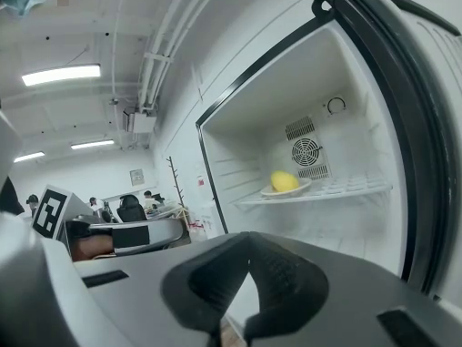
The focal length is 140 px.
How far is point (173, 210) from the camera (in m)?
2.273
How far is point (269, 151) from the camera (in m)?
0.469
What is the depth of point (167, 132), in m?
2.460
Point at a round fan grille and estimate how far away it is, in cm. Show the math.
Pixel: (306, 150)
Edge pixels: (306, 138), (306, 166)
Apparent span = 166 - 138 = 28 px
Actual span: about 8.0 cm
Depth = focal length * actual span / apparent span = 140 * 8.0 / 28 = 40.0 cm
